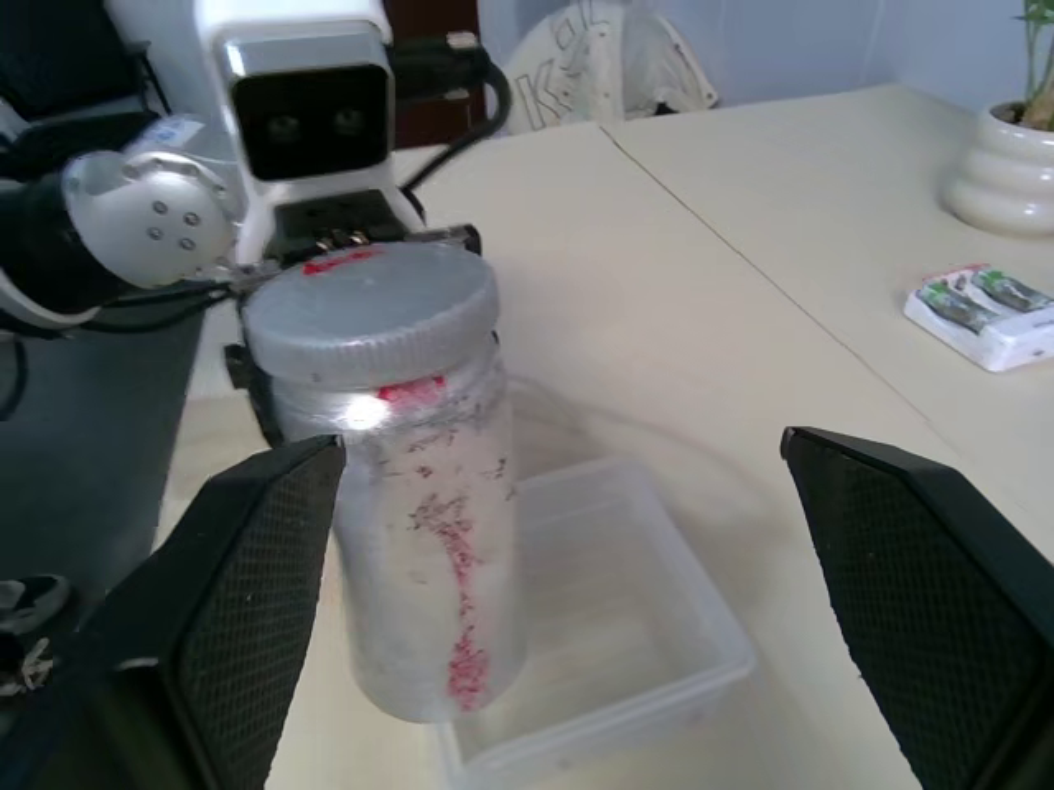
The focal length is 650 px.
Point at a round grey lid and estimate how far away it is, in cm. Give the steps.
Location: (382, 313)
Opposite edges: (248, 337), (497, 295)
Size in pixels = √((497 − 248)² + (337 − 295)²) = 253 px
True size ≈ 4.9 cm
Distance from the camera = focal length × true size ÷ size in pixels = 650 × 4.9 ÷ 253 = 12.6 cm
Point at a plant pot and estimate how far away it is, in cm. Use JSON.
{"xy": [1000, 188], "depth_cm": 51.7}
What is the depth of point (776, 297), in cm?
47.0
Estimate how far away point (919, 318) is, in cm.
43.6
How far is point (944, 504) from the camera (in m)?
0.070
